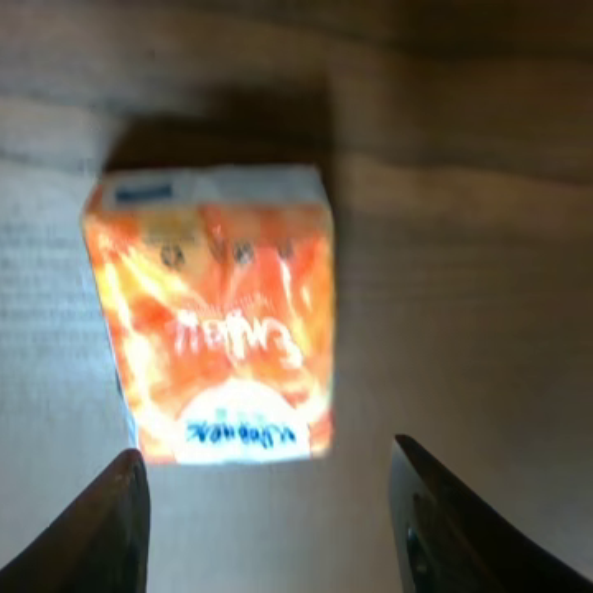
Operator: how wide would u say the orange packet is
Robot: 0.050 meters
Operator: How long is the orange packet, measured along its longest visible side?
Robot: 0.071 meters
